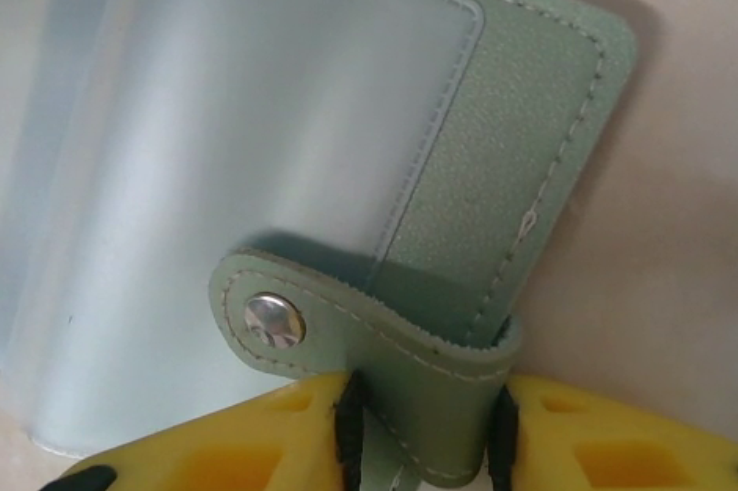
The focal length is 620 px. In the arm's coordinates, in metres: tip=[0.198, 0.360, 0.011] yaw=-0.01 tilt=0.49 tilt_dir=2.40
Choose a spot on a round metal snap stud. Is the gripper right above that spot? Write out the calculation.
Round metal snap stud: pixel (275, 322)
Where the gripper would land: (428, 401)
Error right in the image: about -0.020 m
Error up in the image: about 0.013 m
Image right, in the arm's axes = (cos(yaw), sin(yaw)) = (cos(-0.01), sin(-0.01)) = (1.000, -0.010)
Image up, in the arm's axes = (-sin(yaw), cos(yaw)) = (0.010, 1.000)
Move = error right * image right + error up * image up = -0.020 * (1.000, -0.010) + 0.013 * (0.010, 1.000) = (-0.020, 0.013) m
Target = tip + move = (0.198, 0.360) + (-0.020, 0.013) = (0.178, 0.373) m
Distance to move = sqrt((-0.020)^2 + 0.013^2) = 0.024 m
Lined up (within 0.02 m)? 0.024 >= 0.02, so no
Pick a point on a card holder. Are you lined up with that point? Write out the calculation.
Card holder: pixel (550, 99)
Where the gripper would land: (428, 401)
Error right in the image: about 0.018 m
Error up in the image: about 0.045 m
Image right, in the arm's axes = (cos(yaw), sin(yaw)) = (cos(-0.01), sin(-0.01)) = (1.000, -0.010)
Image up, in the arm's axes = (-sin(yaw), cos(yaw)) = (0.010, 1.000)
Move = error right * image right + error up * image up = 0.018 * (1.000, -0.010) + 0.045 * (0.010, 1.000) = (0.018, 0.045) m
Target = tip + move = (0.198, 0.360) + (0.018, 0.045) = (0.216, 0.405) m
Distance to move = sqrt(0.018^2 + 0.045^2) = 0.048 m
Lined up (within 0.02 m)? 0.048 >= 0.02, so no
